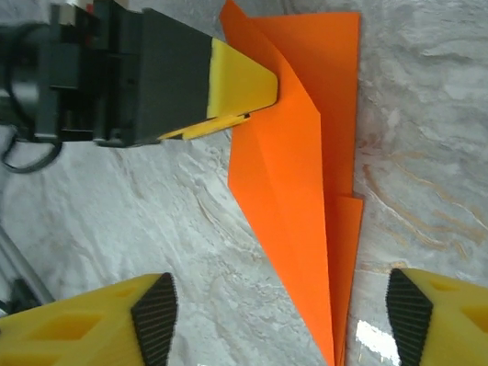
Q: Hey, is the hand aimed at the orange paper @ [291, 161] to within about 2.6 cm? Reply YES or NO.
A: YES
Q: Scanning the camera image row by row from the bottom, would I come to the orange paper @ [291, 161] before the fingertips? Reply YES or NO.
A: NO
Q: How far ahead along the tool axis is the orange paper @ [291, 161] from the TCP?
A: ~3.8 in
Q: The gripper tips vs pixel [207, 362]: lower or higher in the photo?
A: higher
